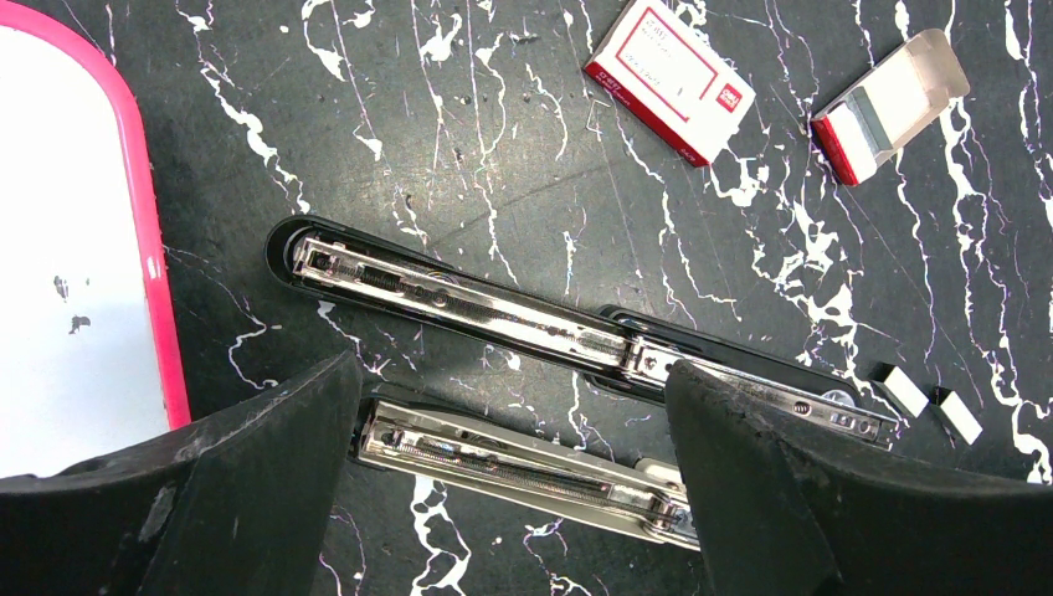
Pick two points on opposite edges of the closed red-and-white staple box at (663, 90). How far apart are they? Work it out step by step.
Real size: about 4.1 cm
Endpoints: (639, 118), (704, 43)
Size in pixels = sqrt((704 - 639)^2 + (118 - 43)^2) = 99 px
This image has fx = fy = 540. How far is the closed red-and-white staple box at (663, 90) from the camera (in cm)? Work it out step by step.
Depth = focal length * real size / size in pixels = 540 * 4.1 / 99 = 22.4 cm
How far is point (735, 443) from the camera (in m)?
0.101
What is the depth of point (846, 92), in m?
0.250
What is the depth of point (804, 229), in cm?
26.3
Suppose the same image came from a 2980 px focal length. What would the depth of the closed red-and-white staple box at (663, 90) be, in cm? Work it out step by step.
Depth = focal length * real size / size in pixels = 2980 * 4.1 / 99 = 123.4 cm
